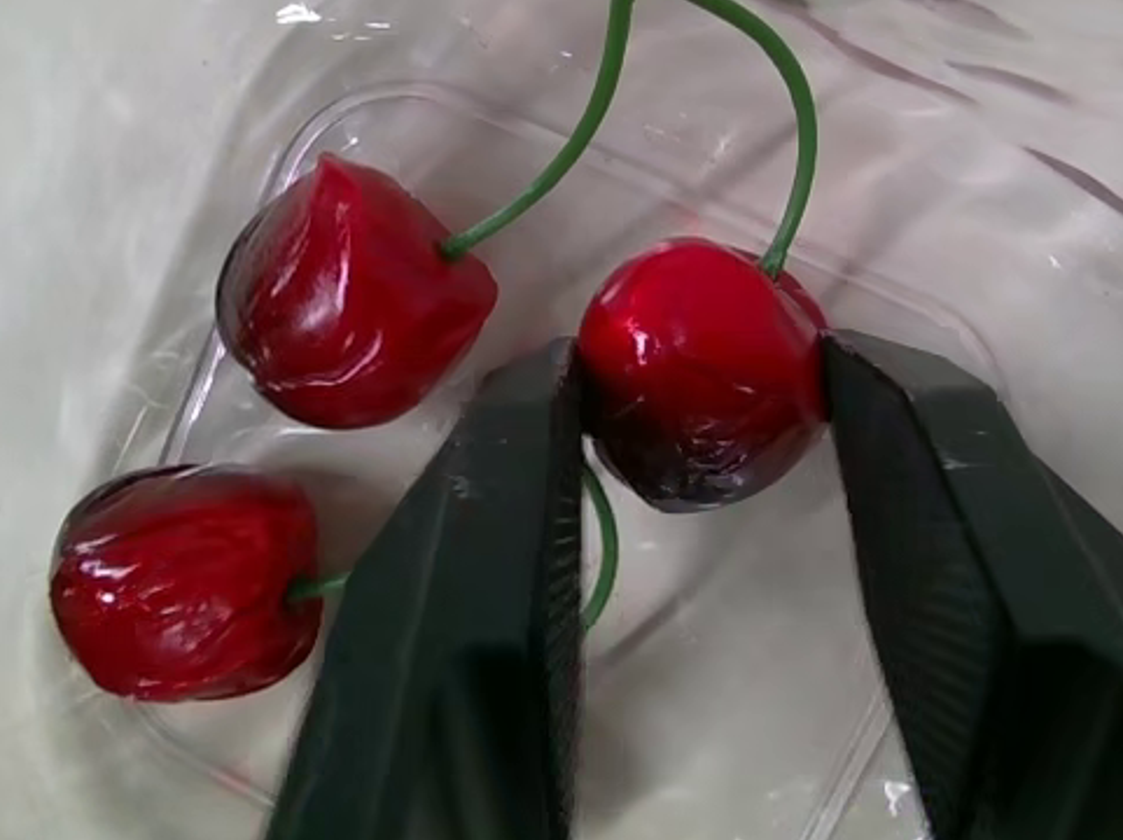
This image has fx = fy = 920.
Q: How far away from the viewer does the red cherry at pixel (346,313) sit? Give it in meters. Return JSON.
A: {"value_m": 0.10}
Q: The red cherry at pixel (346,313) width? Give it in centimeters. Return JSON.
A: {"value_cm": 3}
